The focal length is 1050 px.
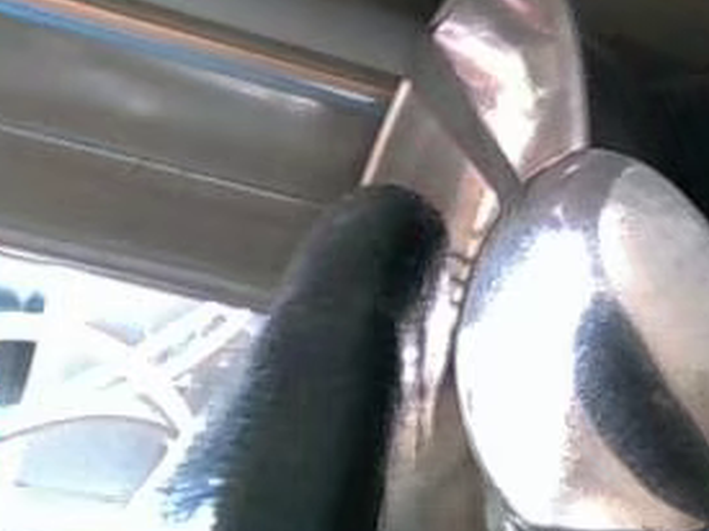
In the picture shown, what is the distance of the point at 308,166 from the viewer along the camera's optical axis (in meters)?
0.341

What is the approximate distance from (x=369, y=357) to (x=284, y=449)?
13mm

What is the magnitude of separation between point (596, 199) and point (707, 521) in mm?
35

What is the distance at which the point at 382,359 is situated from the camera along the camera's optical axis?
77mm

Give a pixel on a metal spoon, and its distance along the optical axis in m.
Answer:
(620, 367), 0.096 m

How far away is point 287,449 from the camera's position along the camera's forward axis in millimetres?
64

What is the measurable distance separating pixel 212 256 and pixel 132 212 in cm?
2.8

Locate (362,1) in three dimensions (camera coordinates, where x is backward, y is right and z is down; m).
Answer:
(-0.320, 0.003, -0.081)

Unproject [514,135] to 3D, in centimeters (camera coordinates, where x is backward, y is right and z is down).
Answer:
(-17.5, 2.7, -2.2)

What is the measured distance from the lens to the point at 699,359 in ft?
0.299

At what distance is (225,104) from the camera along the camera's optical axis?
1.077ft

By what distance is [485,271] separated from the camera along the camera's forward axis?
118 mm

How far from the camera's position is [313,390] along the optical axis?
0.068 m

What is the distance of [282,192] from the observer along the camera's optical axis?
34.6 cm
